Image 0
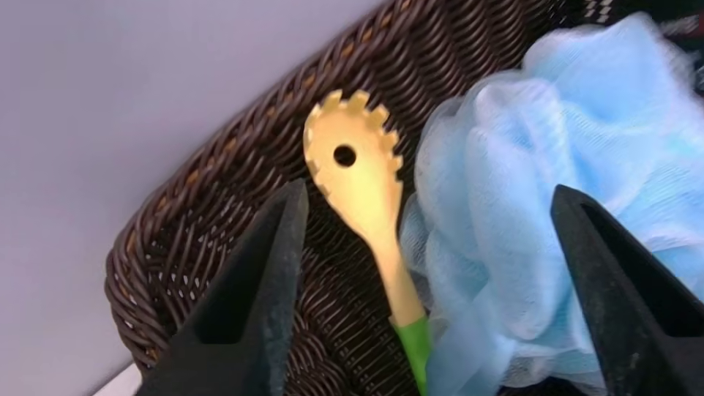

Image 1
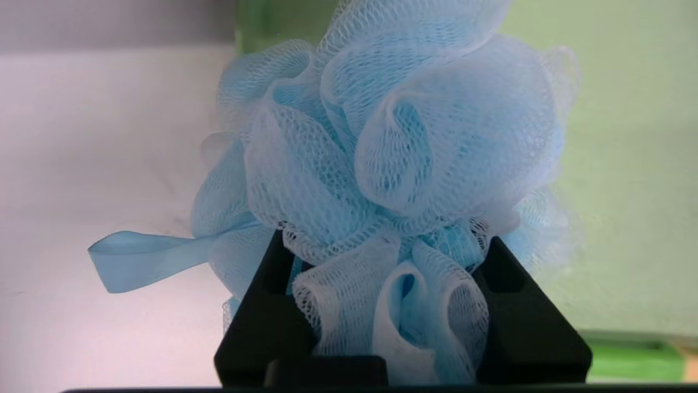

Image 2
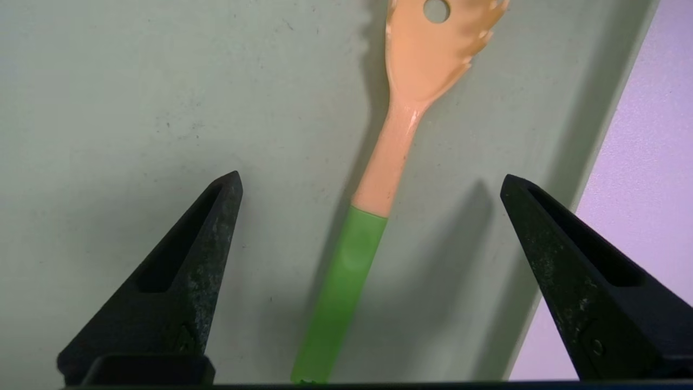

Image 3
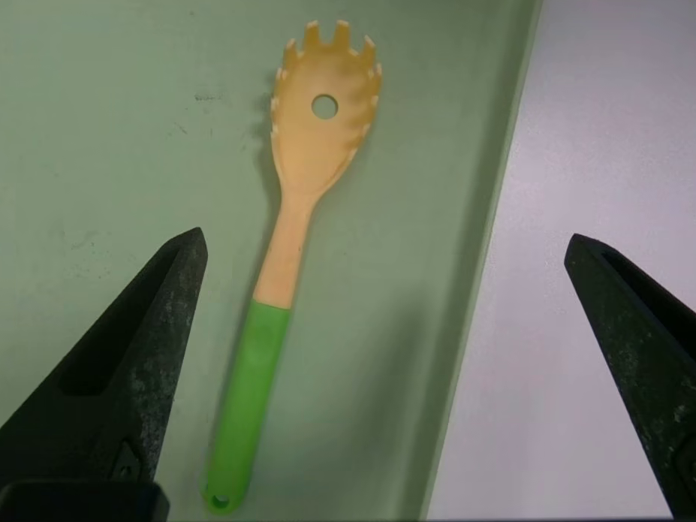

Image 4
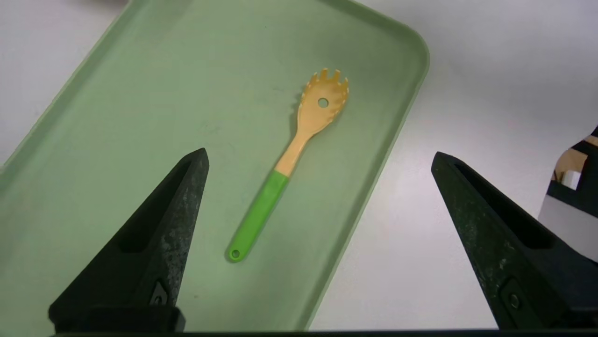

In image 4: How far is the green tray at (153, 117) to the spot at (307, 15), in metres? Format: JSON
{"result_m": 0.173}

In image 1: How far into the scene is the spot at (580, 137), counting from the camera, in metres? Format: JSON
{"result_m": 0.162}

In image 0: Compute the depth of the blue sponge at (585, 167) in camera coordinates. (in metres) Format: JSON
{"result_m": 0.147}

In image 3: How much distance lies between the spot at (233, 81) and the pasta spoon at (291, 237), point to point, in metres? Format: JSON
{"result_m": 0.064}

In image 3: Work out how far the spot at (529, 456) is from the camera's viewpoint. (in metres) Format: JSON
{"result_m": 0.190}

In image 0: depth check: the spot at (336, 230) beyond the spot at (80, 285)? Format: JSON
{"result": true}

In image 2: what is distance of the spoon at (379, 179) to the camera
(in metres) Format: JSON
{"result_m": 0.120}

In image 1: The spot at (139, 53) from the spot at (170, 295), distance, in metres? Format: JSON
{"result_m": 0.127}

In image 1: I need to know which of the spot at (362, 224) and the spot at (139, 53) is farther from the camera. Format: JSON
{"result": "spot at (139, 53)"}

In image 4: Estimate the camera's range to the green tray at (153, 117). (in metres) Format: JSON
{"result_m": 0.263}

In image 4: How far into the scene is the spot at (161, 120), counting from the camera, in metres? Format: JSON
{"result_m": 0.263}

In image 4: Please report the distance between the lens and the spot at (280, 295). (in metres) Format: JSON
{"result_m": 0.235}

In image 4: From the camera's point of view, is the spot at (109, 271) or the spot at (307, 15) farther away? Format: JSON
{"result": "spot at (307, 15)"}

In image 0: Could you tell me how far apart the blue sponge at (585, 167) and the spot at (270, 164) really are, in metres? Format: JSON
{"result_m": 0.128}

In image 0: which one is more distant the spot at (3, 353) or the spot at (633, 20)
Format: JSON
{"result": "spot at (3, 353)"}

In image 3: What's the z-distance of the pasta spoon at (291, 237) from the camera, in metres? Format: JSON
{"result_m": 0.169}

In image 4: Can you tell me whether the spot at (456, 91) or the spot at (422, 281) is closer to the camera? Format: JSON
{"result": "spot at (422, 281)"}

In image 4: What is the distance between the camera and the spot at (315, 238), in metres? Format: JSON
{"result_m": 0.245}

